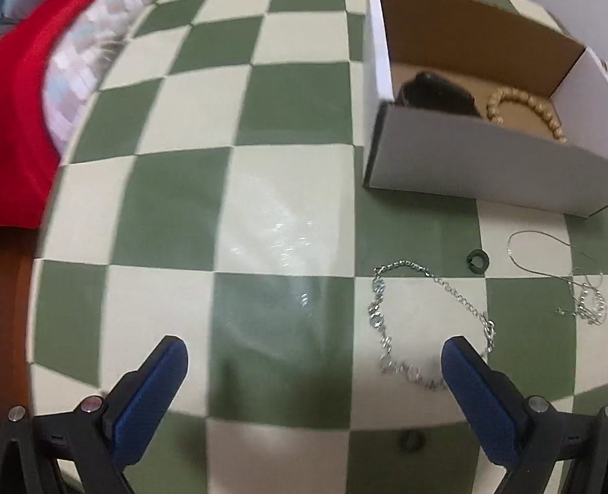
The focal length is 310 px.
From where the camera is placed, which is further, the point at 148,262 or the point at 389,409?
the point at 148,262

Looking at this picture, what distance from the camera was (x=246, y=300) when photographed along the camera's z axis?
160mm

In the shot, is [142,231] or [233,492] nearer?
[233,492]

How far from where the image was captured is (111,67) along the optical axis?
23.0 cm

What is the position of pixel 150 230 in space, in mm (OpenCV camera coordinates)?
(-95, -10, 175)

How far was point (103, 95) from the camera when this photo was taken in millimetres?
217

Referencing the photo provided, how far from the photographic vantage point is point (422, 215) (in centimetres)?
16.6

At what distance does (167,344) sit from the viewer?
0.101 m

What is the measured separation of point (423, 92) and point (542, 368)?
187 millimetres

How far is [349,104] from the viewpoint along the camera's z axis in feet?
0.627

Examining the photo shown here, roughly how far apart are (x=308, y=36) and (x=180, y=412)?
28.5 cm

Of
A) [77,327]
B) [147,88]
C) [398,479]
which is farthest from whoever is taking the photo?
[147,88]

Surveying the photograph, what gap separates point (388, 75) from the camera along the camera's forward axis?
0.107m

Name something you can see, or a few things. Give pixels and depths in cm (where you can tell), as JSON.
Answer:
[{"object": "wooden bead bracelet", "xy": [525, 112]}, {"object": "black band", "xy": [436, 92]}, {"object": "green-and-cream checked table", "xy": [190, 117], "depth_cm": 19.7}, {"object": "thin silver bracelet", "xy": [427, 316]}, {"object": "open white cardboard box", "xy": [497, 167], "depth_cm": 13.3}]

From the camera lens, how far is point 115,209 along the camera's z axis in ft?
0.594

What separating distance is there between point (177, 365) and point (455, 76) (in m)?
0.259

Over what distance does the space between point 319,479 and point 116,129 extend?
0.277 metres

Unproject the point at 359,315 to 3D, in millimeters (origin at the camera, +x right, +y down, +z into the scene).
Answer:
(28, 35, 154)
